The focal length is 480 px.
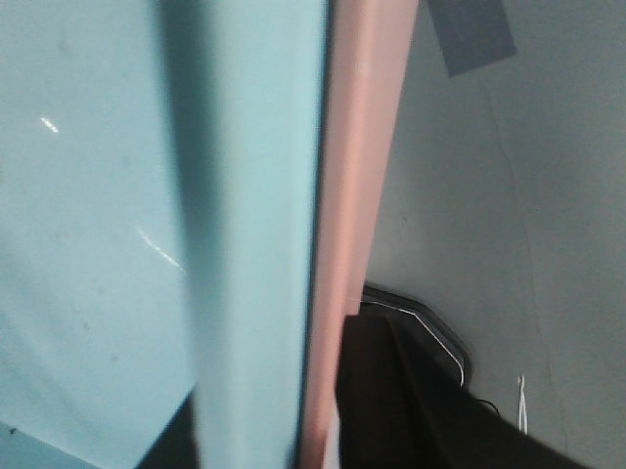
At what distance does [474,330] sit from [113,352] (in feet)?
3.111

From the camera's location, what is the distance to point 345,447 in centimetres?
8.0

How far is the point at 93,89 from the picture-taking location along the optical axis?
0.502 ft

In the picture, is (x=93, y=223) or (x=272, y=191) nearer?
(x=272, y=191)

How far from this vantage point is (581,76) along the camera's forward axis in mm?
882

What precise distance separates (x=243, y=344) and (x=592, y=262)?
39.52 inches

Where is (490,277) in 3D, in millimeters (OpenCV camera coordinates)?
(354, 118, 967)

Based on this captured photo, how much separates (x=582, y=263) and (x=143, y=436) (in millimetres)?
912

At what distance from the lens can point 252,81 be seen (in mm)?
86

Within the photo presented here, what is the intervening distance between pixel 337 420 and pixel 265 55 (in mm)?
69

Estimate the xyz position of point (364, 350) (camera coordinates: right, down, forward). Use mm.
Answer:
(11, 27, 101)

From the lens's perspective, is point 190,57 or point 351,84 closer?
point 351,84

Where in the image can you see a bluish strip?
[469,35]

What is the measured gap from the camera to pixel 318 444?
0.309 feet

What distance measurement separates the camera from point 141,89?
0.491ft

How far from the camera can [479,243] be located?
37.42 inches

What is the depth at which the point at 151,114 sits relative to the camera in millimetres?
153
